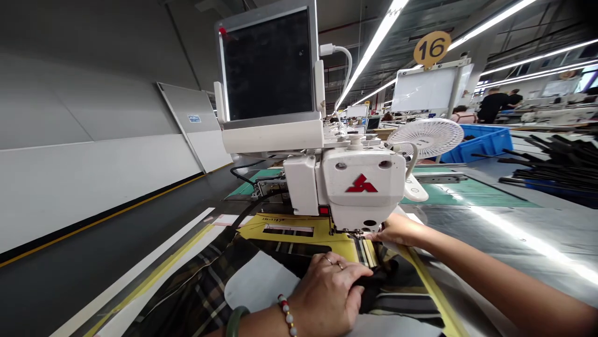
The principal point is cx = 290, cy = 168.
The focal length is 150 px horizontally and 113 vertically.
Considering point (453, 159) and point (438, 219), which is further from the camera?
point (453, 159)

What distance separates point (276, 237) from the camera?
13.49 inches

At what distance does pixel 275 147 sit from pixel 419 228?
0.28m

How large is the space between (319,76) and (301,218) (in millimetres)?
386

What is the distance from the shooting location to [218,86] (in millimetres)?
221

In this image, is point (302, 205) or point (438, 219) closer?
point (302, 205)

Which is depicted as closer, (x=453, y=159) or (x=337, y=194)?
(x=337, y=194)

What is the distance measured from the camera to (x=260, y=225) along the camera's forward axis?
15.37 inches

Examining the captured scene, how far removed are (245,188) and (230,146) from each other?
1.436 ft

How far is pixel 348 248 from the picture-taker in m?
0.29

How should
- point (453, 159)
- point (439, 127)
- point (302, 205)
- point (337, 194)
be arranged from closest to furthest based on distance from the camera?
point (337, 194) → point (302, 205) → point (439, 127) → point (453, 159)

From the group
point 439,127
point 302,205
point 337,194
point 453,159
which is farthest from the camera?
point 453,159

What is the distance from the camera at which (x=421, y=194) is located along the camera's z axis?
8.58 inches

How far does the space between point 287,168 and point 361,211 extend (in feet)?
0.46

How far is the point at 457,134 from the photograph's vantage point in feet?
1.32

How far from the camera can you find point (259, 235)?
1.162 feet

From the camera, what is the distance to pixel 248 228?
384mm

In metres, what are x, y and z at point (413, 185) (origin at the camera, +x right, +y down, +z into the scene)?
(0.190, 0.034, 0.229)

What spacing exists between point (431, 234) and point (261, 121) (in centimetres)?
33.8

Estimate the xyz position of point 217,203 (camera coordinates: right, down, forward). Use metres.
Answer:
(-0.265, 0.164, 0.546)

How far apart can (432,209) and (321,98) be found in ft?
1.56

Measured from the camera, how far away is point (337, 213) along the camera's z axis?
0.23 meters

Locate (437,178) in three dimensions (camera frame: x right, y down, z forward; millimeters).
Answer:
(475, 37, 479)
